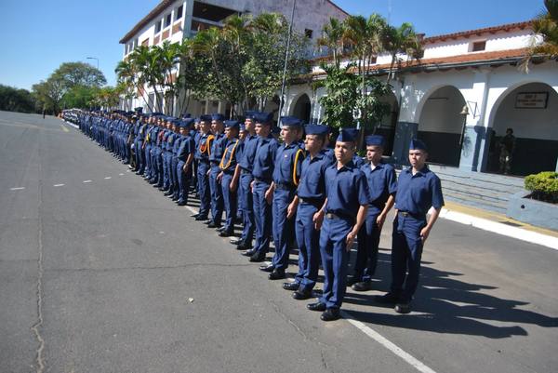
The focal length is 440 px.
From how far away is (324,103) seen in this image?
61.8 ft

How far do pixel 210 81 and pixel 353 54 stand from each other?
34.6 feet

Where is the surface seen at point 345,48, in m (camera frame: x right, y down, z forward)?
(2.92, -6.04, 19.48)

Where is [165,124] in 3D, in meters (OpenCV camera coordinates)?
(-2.98, -1.63, 11.62)

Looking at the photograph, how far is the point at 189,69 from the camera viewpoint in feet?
90.7

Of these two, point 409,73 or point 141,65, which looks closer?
point 409,73

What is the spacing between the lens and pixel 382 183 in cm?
575

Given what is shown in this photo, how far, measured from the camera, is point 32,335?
11.6ft

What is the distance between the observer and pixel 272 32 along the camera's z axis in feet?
72.8

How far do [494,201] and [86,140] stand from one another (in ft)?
73.2

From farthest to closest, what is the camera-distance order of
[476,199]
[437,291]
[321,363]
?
1. [476,199]
2. [437,291]
3. [321,363]

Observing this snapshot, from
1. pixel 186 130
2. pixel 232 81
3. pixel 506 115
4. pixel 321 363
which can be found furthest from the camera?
pixel 232 81

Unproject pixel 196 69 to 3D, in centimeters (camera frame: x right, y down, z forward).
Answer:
(-497, -707, 2681)

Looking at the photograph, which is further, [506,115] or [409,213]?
[506,115]

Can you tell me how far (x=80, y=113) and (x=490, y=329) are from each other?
137ft

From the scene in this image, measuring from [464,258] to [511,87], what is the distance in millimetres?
9932

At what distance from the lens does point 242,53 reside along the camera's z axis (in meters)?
23.7

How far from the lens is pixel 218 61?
25000 mm

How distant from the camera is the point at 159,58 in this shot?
1061 inches

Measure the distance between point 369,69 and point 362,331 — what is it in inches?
670

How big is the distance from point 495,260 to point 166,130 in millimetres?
7874

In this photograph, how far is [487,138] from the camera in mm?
15891
